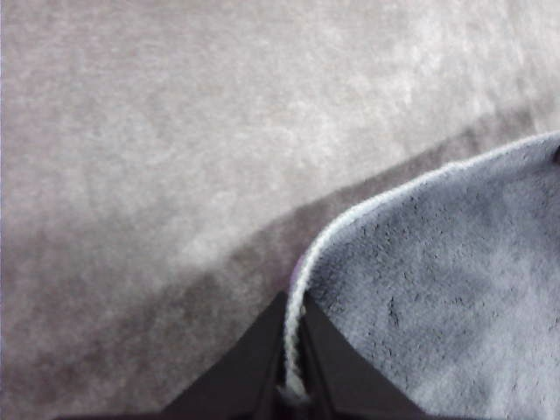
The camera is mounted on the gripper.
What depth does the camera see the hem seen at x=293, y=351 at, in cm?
approximately 9.6 centimetres
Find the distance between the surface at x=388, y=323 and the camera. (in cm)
approximately 15.2 centimetres
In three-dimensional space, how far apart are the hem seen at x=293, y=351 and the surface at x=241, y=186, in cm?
approximately 5.3 centimetres
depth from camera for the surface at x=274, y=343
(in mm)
approximately 90 millimetres
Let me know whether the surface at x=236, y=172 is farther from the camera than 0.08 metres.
yes
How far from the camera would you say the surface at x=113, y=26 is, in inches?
approximately 4.3 inches
